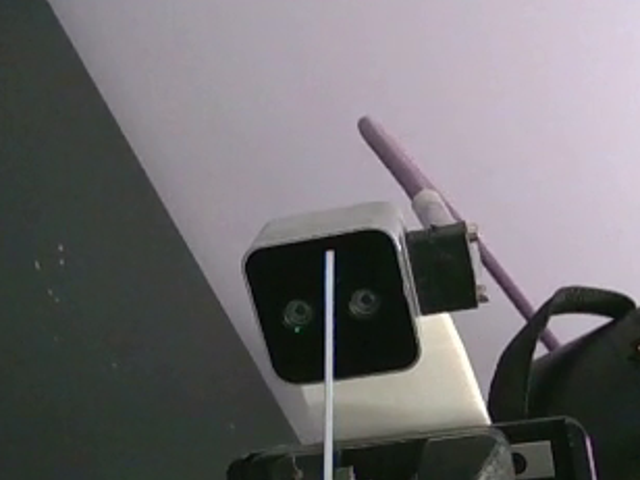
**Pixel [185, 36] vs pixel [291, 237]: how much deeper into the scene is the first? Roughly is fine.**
Roughly 662 mm

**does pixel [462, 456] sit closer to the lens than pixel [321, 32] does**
Yep

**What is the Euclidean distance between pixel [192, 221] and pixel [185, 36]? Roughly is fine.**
Roughly 199 mm

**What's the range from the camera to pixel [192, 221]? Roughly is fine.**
Roughly 867 mm

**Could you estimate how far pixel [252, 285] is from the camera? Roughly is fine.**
Roughly 213 mm

